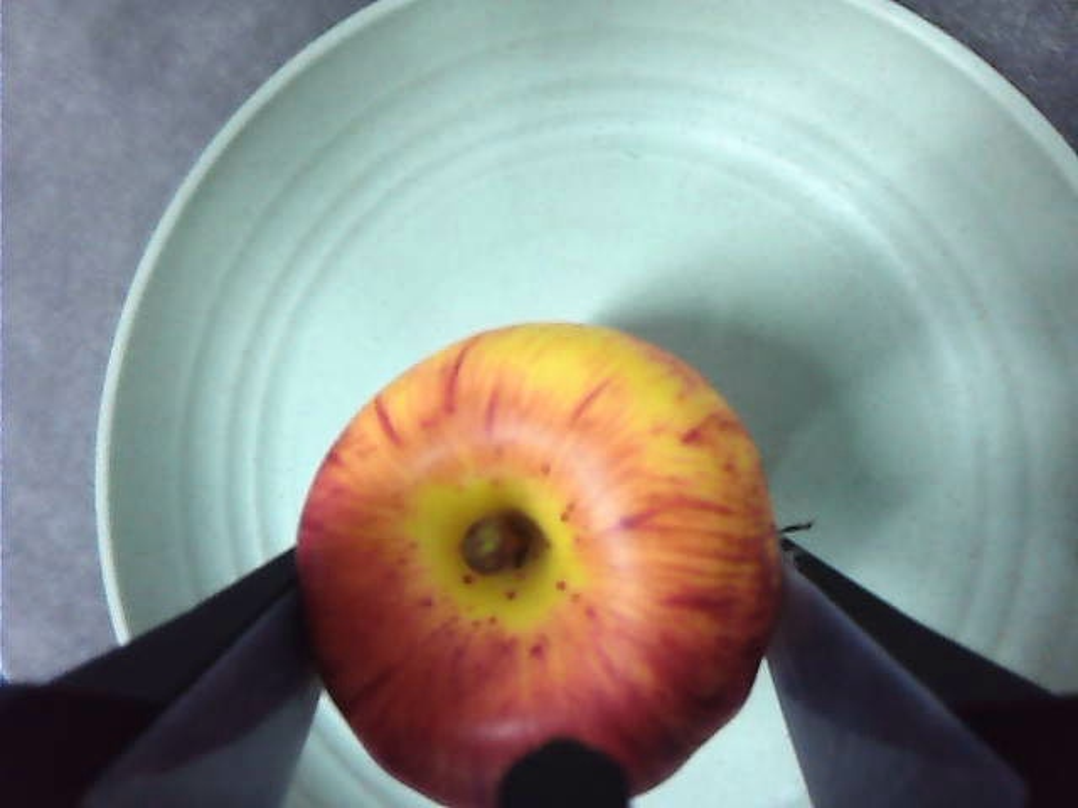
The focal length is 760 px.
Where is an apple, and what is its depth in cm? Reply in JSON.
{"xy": [536, 554], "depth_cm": 9.4}
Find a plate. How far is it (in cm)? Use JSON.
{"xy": [795, 192], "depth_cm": 14.2}
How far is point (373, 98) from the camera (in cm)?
15.4
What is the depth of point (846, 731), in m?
0.098
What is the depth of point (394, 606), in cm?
9.4
